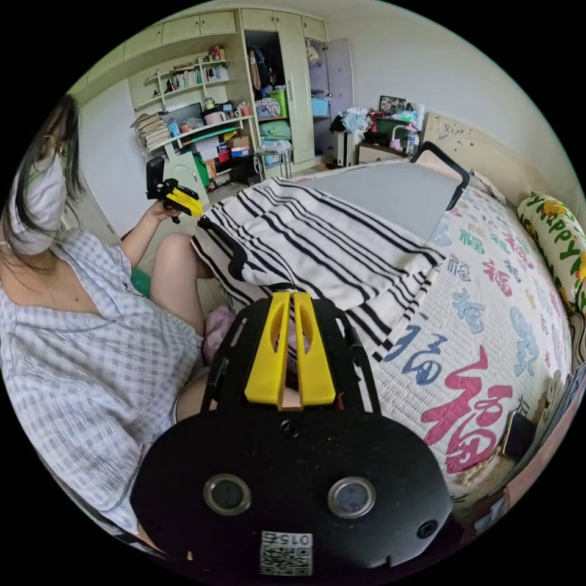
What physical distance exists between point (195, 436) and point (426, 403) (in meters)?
0.259

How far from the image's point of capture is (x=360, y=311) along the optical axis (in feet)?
0.763

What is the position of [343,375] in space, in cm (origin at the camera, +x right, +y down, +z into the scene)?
(2.1, 3.3, 6.6)

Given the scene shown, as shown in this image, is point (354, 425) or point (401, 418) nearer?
point (354, 425)

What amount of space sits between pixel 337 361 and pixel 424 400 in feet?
0.688

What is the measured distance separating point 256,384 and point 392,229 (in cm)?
41.0

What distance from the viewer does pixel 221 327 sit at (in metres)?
0.581

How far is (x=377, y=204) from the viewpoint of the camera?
1.389ft

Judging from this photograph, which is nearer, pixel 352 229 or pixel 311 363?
pixel 311 363

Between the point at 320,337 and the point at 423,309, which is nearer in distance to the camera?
the point at 320,337

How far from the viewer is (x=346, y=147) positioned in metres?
1.556

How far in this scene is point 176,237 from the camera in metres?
0.414

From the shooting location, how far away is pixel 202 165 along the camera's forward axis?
5.013 feet

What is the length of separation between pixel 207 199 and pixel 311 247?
2.079 metres

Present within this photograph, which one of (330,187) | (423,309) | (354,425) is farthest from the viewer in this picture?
(330,187)

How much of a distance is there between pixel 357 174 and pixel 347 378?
0.830 meters

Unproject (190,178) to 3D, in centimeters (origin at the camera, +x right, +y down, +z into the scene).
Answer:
(-114.8, -130.2, 142.4)

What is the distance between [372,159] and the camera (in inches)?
53.85

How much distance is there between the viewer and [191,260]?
1.476ft

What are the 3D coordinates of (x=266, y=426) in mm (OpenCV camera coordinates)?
(-9, 41, 45)

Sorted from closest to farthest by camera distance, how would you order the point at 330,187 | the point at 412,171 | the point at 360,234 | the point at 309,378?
the point at 309,378, the point at 360,234, the point at 330,187, the point at 412,171

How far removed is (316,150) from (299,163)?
629 mm

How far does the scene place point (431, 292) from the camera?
0.817 ft
